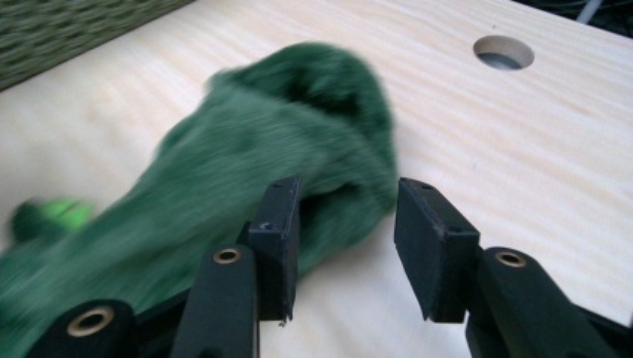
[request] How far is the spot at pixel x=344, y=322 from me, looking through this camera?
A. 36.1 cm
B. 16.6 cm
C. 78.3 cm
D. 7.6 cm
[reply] B.
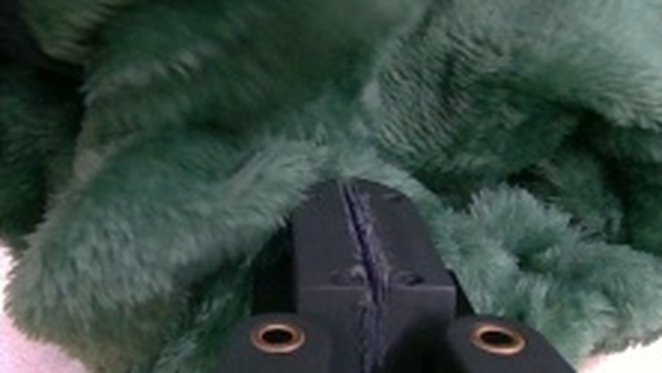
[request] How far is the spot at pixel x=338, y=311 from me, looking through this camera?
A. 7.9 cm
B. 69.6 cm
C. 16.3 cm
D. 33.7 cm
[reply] A.
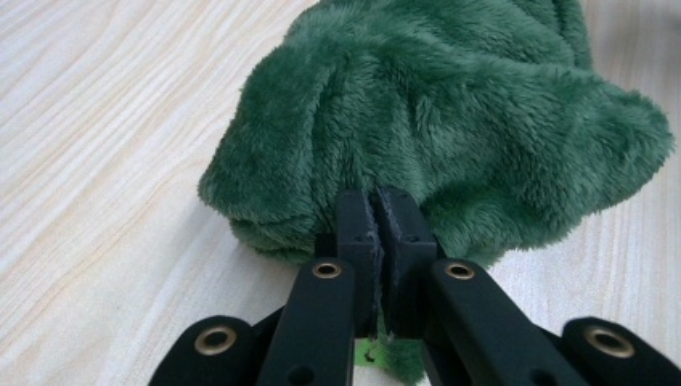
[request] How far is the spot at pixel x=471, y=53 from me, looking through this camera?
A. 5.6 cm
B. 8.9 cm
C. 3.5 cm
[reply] B.
